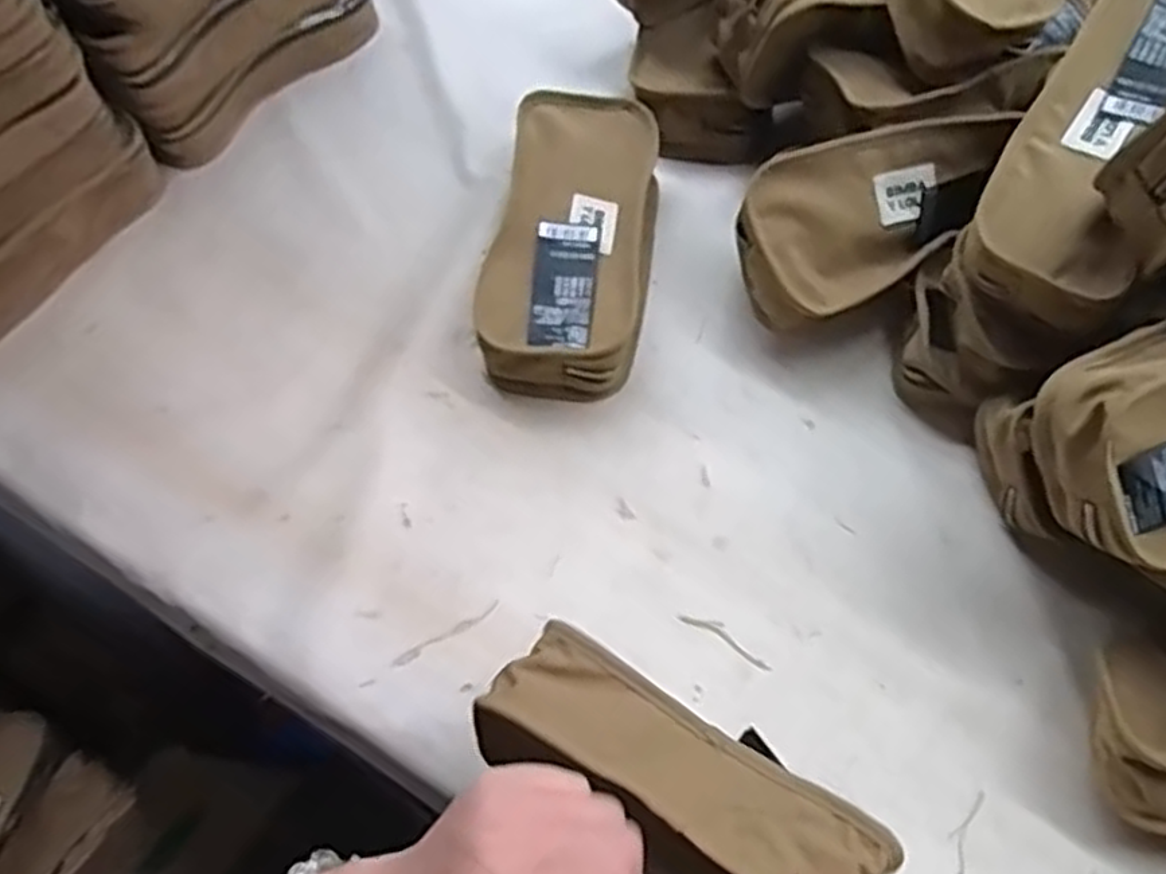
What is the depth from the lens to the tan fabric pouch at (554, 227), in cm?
56.0
